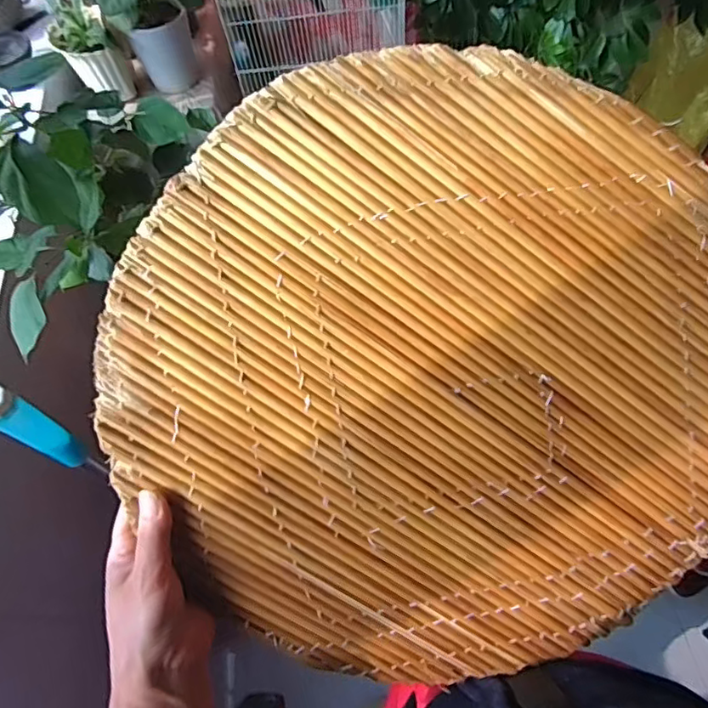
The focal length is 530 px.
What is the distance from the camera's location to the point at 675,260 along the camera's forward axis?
343 millimetres

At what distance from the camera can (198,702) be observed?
0.351 metres

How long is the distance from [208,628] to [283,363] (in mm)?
188

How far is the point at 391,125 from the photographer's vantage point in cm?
34.8

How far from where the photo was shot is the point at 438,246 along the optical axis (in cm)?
35.4

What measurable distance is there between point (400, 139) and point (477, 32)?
128.2cm

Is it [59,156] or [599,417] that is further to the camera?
[59,156]

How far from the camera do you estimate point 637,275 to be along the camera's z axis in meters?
0.348

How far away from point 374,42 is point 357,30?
6.1cm

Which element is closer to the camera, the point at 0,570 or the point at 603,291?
the point at 603,291

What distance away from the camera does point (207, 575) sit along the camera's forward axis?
381mm

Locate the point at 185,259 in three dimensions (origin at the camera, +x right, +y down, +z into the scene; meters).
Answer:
(-0.106, -0.061, 0.355)

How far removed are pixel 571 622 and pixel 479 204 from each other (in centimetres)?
32.2

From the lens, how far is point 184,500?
0.372m

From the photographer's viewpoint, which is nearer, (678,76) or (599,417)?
(599,417)

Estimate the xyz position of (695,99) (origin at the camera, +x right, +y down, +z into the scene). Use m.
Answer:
(1.041, -0.776, 1.494)

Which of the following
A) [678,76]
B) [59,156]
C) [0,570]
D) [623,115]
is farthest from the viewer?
[678,76]

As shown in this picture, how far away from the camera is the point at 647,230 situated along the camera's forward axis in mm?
343

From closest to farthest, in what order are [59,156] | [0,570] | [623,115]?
[623,115], [59,156], [0,570]

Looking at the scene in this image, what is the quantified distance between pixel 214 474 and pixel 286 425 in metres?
0.058

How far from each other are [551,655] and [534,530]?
0.347ft

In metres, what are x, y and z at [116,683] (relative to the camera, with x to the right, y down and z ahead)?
(-0.142, 0.201, 0.342)

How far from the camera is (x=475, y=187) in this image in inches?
13.73
